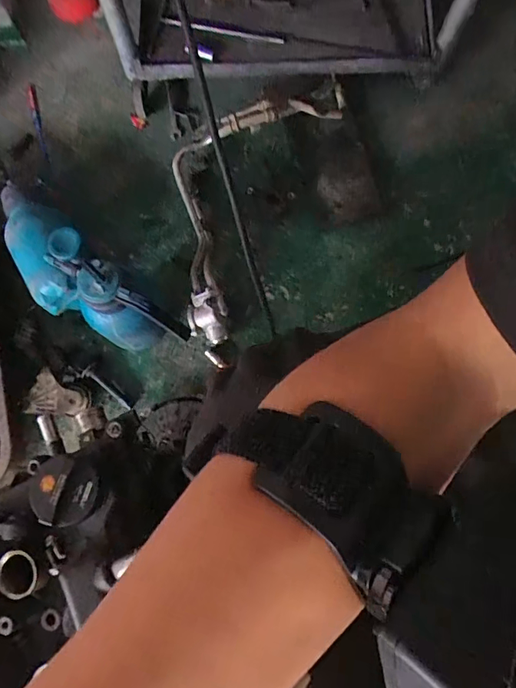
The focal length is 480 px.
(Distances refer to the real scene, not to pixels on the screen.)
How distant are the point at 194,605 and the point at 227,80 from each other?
3.801ft

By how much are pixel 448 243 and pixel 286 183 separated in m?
0.413

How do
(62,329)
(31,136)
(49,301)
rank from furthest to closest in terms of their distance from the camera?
1. (31,136)
2. (62,329)
3. (49,301)

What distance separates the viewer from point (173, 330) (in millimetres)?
837

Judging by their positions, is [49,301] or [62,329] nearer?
[49,301]

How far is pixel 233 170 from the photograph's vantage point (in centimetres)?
115.7

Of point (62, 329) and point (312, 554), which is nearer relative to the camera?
point (312, 554)

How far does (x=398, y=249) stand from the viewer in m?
1.148

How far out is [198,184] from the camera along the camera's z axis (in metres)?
1.074

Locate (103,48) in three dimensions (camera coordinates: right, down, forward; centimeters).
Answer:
(-35.2, -67.3, 108.6)

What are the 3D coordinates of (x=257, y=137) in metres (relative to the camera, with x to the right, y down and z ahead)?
(-0.001, -0.472, 1.089)

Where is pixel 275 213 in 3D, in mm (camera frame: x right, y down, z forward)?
(40, -301, 1098)

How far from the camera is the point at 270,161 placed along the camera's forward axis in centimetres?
114.8

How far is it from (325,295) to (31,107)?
80.9cm

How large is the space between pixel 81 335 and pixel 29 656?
0.732 meters

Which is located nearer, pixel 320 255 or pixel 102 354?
pixel 102 354

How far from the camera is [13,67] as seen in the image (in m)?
1.069

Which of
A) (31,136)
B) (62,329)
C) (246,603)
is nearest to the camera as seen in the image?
(246,603)

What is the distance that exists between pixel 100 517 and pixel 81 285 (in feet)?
1.485

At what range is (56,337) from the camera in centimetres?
101.5

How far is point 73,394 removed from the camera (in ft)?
3.193

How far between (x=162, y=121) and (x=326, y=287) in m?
0.541

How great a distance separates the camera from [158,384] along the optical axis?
40.49 inches
